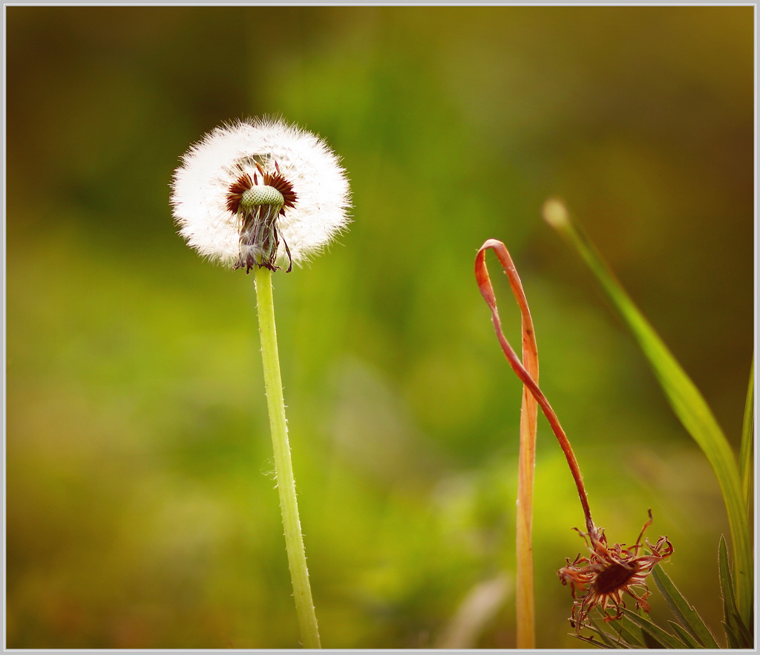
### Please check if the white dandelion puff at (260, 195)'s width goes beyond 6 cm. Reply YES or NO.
NO

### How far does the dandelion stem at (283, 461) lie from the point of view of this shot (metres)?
0.179

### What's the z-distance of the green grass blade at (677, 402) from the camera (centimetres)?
18.9

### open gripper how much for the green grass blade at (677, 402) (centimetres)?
0.7

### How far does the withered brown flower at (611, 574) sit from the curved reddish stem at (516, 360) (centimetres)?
5.4

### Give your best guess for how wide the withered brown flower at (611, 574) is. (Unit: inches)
1.0

